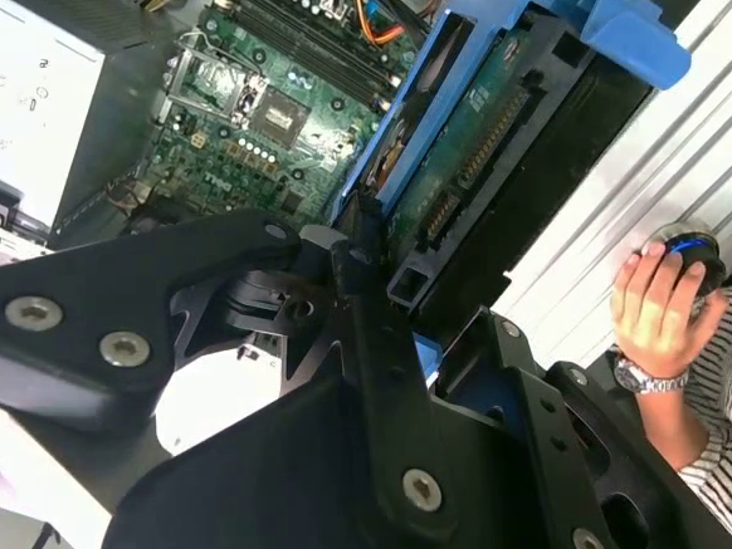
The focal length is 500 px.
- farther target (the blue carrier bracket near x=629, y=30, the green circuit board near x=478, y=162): The green circuit board
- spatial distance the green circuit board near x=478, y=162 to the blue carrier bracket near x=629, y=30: 1.5 inches
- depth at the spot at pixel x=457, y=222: 4.8 inches
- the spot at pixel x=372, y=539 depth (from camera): 2.5 inches
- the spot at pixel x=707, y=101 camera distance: 17.1 inches
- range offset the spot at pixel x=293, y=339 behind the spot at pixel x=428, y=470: 1.7 inches
